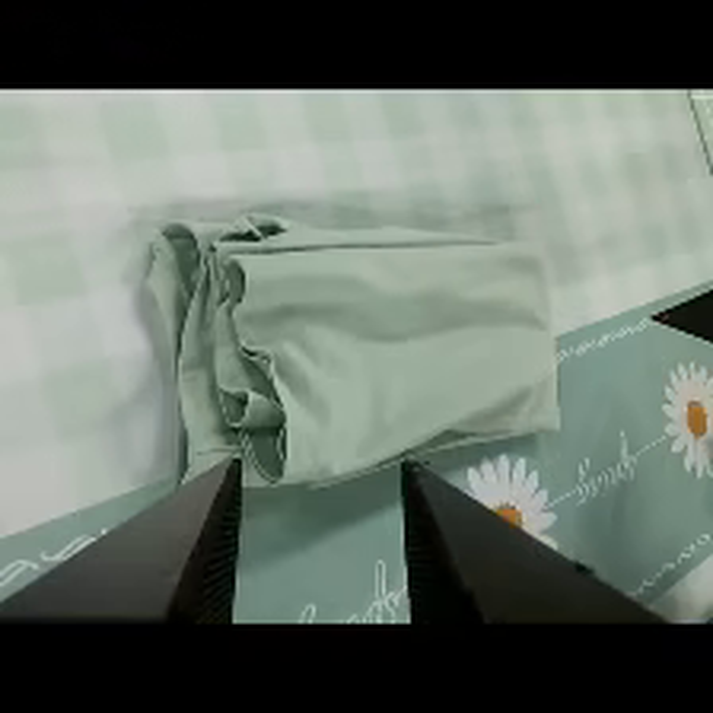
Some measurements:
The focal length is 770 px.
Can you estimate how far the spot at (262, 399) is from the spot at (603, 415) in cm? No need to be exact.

37 cm.

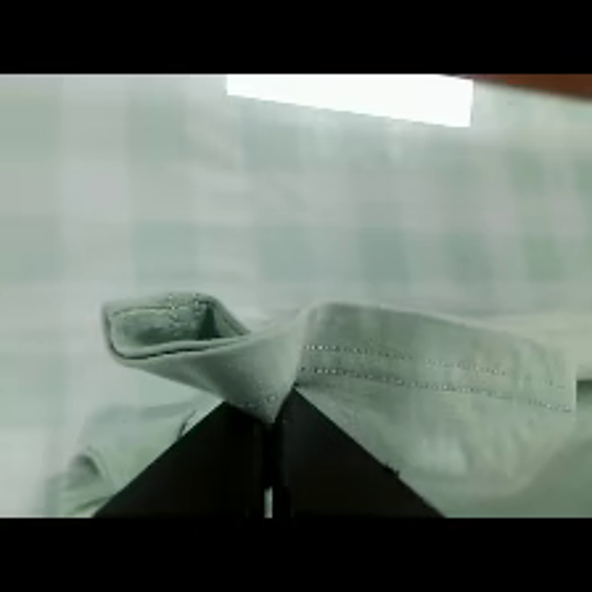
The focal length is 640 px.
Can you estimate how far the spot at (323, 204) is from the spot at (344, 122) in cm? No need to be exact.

7 cm.

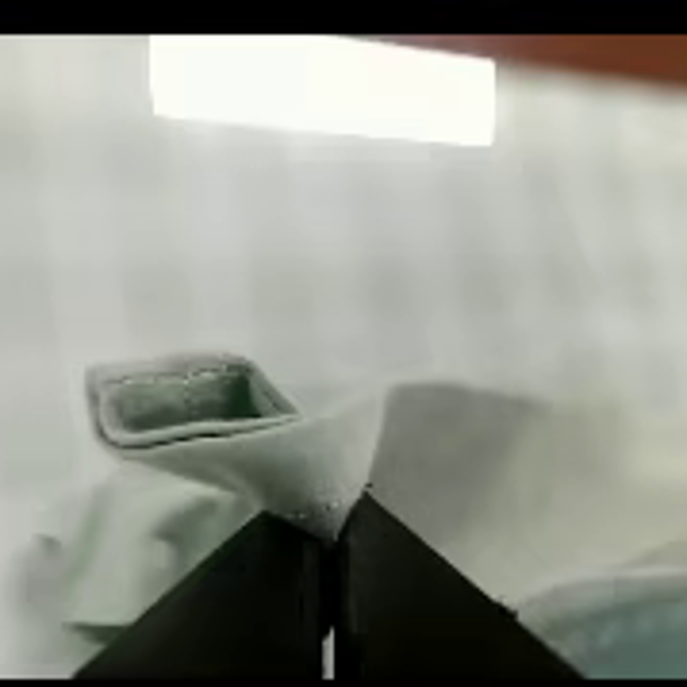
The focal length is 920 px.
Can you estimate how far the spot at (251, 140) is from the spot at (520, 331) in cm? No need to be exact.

22 cm.

